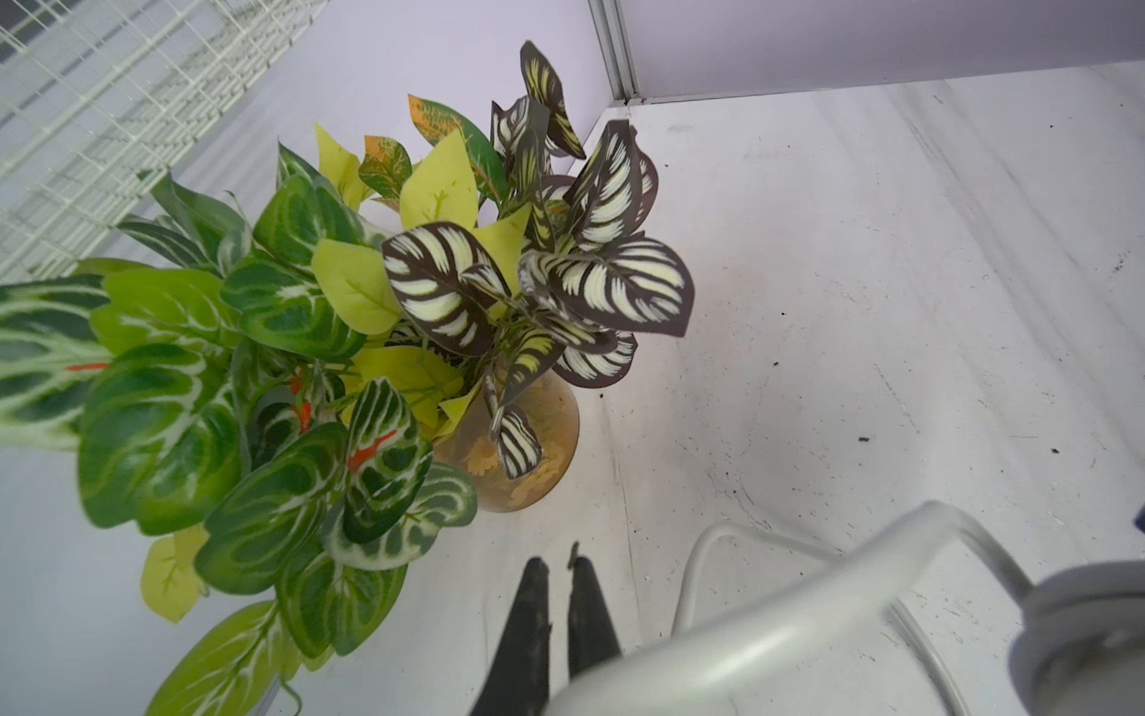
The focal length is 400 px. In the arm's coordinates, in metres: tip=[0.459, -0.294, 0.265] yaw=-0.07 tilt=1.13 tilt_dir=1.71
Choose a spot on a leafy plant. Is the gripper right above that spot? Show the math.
Leafy plant: at (252, 383)
Going straight down, the gripper lands at: (563, 580)
Gap right in the image: about -0.114 m
Gap up in the image: about 0.064 m
Image right, in the arm's axes = (cos(yaw), sin(yaw)) = (cos(-0.07), sin(-0.07)) = (0.998, -0.070)
Image up, in the arm's axes = (-sin(yaw), cos(yaw)) = (0.070, 0.998)
Move = gap right * image right + gap up * image up = -0.114 * (0.998, -0.070) + 0.064 * (0.070, 0.998) = (-0.109, 0.072) m
Goal = tip + move = (0.459, -0.294) + (-0.109, 0.072) = (0.350, -0.222) m
Length of the move = sqrt((-0.109)^2 + 0.072^2) = 0.131 m
Lined up (within 0.02 m)? 0.131 >= 0.02, so no
